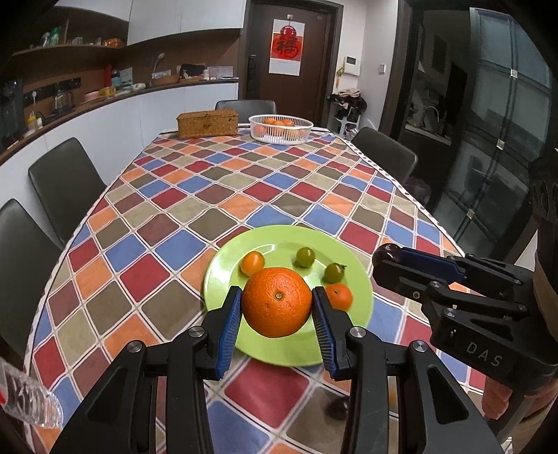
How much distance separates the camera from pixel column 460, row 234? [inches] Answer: Pixel column 460, row 234 appears at a camera distance of 41.0 inches.
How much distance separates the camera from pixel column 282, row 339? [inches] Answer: Pixel column 282, row 339 appears at a camera distance of 8.4 inches.
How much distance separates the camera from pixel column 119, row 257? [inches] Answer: Pixel column 119, row 257 appears at a camera distance of 11.3 inches.
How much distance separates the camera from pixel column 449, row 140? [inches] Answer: Pixel column 449, row 140 appears at a camera distance of 80.0 inches.
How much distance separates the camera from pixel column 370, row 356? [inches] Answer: Pixel column 370, row 356 appears at a camera distance of 2.5 inches.
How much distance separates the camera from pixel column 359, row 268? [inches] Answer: Pixel column 359, row 268 appears at a camera distance of 11.4 inches.
